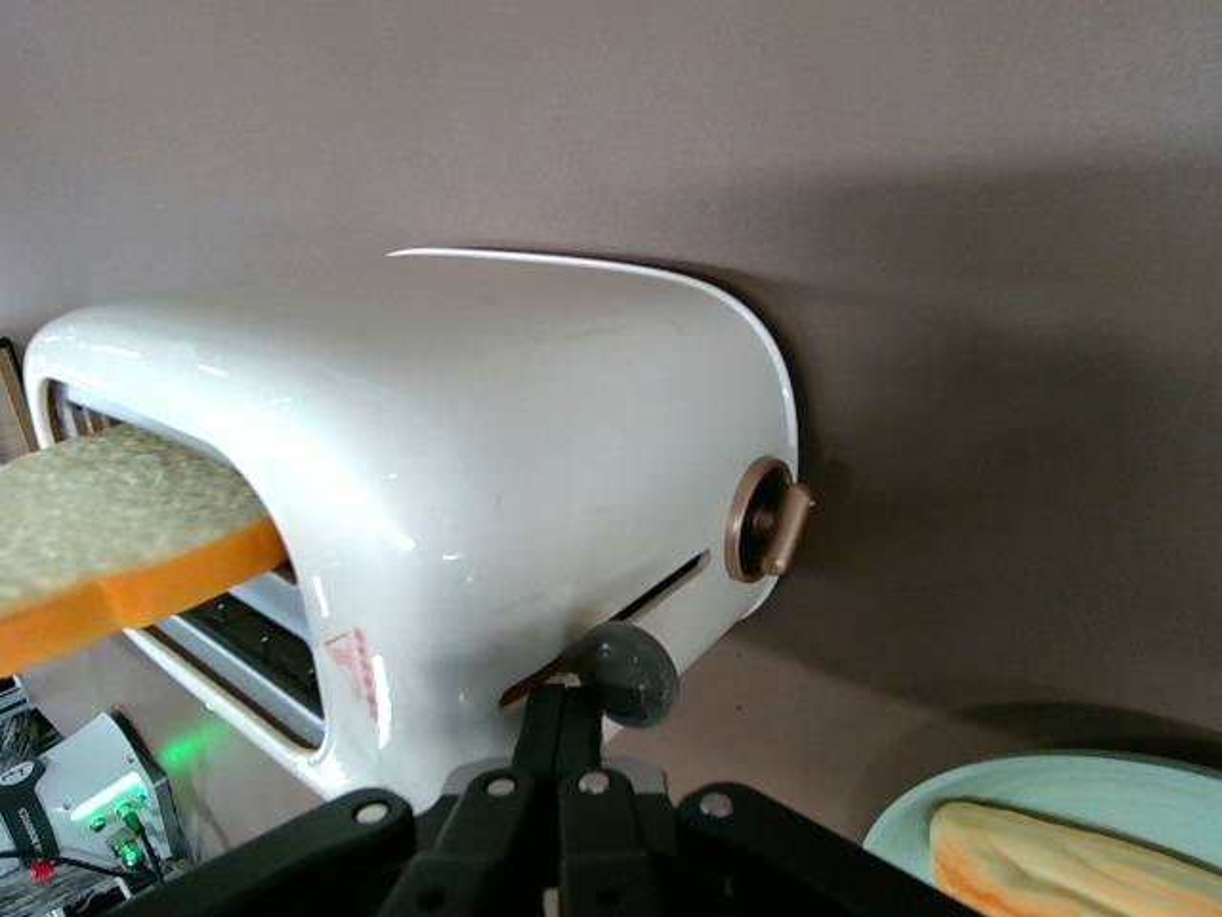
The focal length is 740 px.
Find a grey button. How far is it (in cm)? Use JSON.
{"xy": [631, 675], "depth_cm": 15.1}
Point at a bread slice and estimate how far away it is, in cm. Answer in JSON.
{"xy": [117, 535], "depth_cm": 17.6}
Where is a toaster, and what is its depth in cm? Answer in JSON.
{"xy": [478, 440], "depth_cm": 15.0}
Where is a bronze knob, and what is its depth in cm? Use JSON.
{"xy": [772, 520], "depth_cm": 22.3}
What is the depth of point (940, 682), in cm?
25.3
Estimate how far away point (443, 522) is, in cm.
14.2
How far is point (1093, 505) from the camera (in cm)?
20.8
